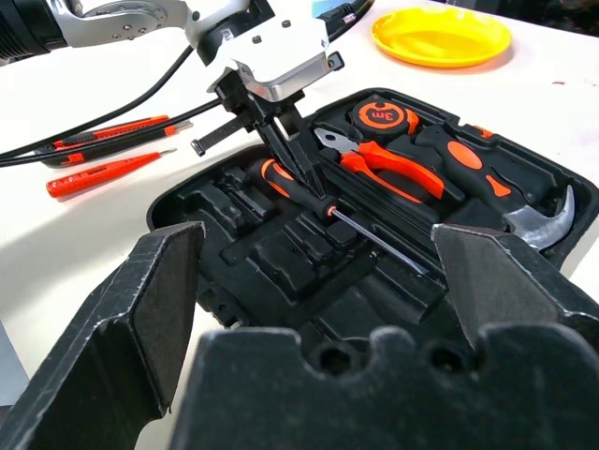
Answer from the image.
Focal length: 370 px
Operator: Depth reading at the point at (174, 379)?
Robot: Estimated at 7.3 cm.
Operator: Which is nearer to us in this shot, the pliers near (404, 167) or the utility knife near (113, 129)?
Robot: The pliers is closer.
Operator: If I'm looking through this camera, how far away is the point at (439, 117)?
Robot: Roughly 35.7 cm.
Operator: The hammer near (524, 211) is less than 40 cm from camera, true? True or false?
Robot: True
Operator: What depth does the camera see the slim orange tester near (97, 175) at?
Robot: I'd say 34.7 cm.
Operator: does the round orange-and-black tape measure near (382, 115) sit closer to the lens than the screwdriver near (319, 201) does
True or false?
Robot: False
